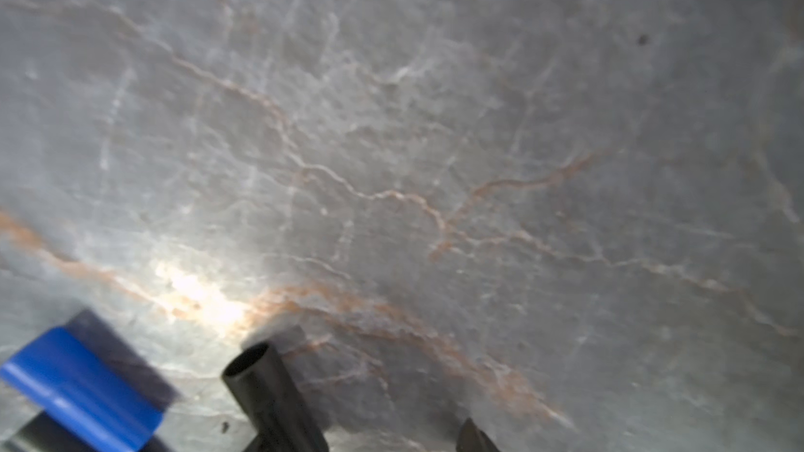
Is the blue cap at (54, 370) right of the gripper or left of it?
left
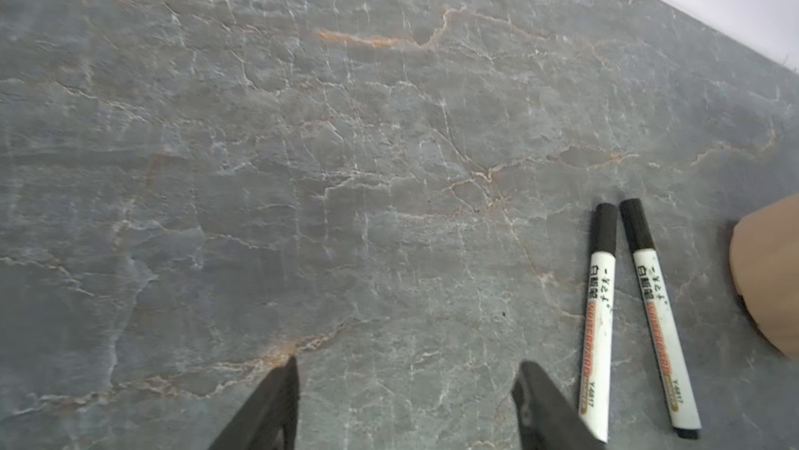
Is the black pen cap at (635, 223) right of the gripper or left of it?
right
